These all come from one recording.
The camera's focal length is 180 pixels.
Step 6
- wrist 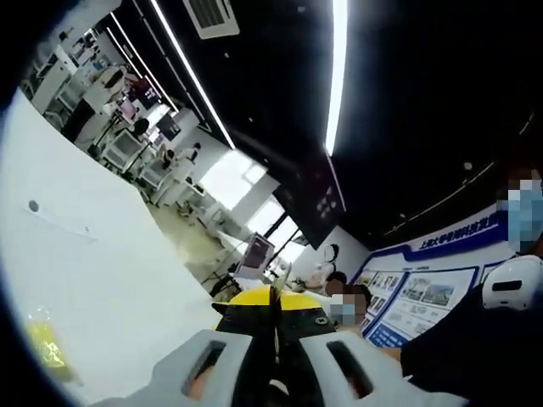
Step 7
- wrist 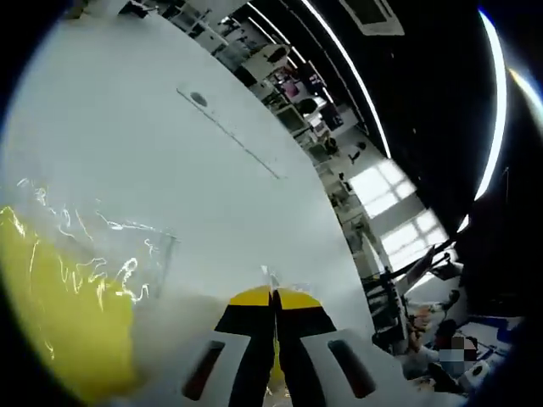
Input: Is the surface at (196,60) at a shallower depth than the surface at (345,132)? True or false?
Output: true
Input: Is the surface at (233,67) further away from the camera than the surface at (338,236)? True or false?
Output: true
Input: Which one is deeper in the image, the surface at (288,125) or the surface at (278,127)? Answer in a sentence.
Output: Of the surface at (278,127) and the surface at (288,125), the camera is farther from the surface at (288,125).
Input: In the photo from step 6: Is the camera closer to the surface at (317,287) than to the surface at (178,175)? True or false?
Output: true
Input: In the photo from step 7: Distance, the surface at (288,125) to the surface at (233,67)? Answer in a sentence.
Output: A straight line from the surface at (288,125) to the surface at (233,67) would be 1.37 m long.
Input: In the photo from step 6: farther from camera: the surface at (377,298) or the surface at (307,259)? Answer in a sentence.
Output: Looking at the surface at (377,298) and the surface at (307,259), the one further back is the surface at (307,259).
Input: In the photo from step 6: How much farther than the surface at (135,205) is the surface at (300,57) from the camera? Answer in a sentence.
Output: Subtracting the depth of the surface at (135,205) from that of the surface at (300,57) gives 1.01 m.
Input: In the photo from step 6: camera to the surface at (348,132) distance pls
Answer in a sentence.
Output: The surface at (348,132) appears at a camera distance of 2.27 m.
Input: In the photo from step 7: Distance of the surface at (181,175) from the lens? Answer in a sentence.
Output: Measured from the camera, the surface at (181,175) is 0.16 m away.
